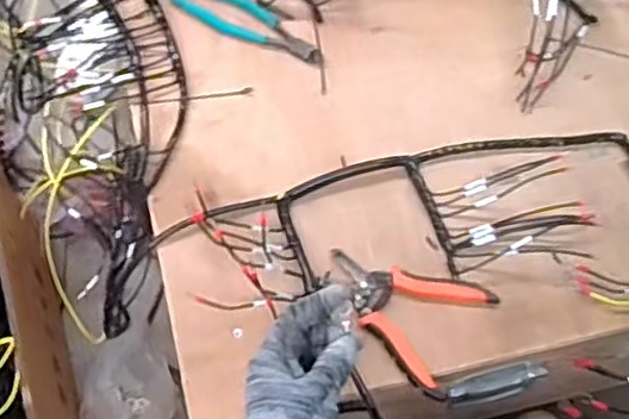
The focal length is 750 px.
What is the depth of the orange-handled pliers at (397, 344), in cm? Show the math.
Edges: (333, 249), (436, 393)
Physical span across the line of sight ~ 16.3 cm
Span in the image = sqrt((436 - 333)**2 + (393 - 249)**2) = 177 px
Distance = focal length * physical span / span in the image = 750 * 16.3 / 177 = 69.1 cm
